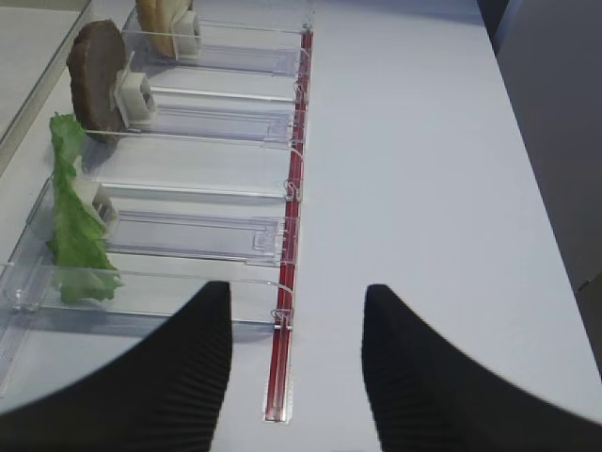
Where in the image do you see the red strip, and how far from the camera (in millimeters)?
(287, 283), 318 millimeters
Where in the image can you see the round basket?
I can't answer that: there isn't a round basket in the photo.
